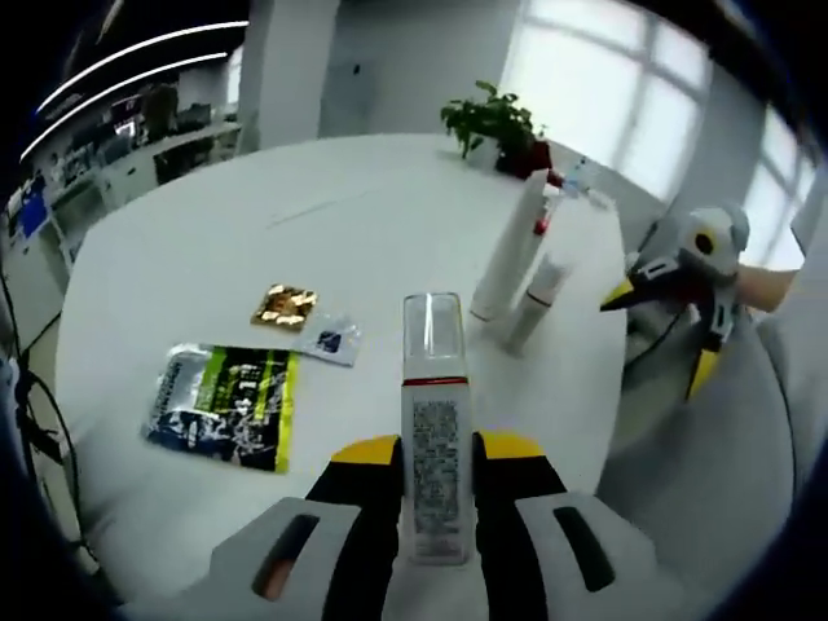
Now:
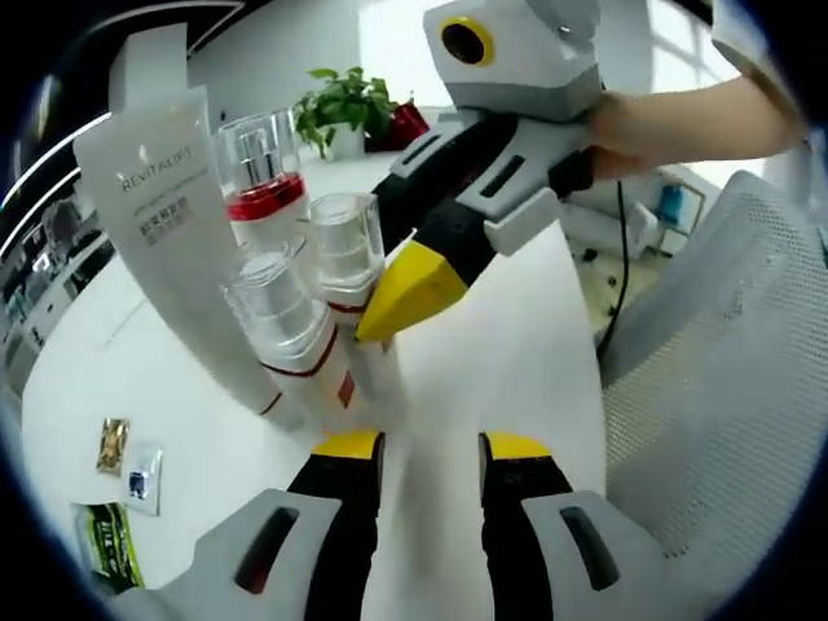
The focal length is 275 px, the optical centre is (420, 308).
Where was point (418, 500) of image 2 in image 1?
[539, 388]
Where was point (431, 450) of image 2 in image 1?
[546, 369]
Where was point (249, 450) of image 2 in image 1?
hidden
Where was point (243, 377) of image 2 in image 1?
[498, 296]
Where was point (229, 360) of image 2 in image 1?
[503, 286]
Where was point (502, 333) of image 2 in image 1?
[582, 334]
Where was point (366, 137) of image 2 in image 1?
[501, 156]
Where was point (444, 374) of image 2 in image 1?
[555, 340]
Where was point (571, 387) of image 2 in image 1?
[608, 373]
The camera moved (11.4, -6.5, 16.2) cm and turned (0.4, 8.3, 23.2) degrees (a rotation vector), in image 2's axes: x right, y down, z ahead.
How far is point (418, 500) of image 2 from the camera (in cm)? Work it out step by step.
Same point in image 1: (539, 388)
Lens distortion: too large to triangulate
Estimated depth: about 12.2 cm
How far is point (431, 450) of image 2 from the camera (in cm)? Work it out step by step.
Same point in image 1: (546, 369)
Lens distortion: too large to triangulate
Estimated depth: about 14.4 cm
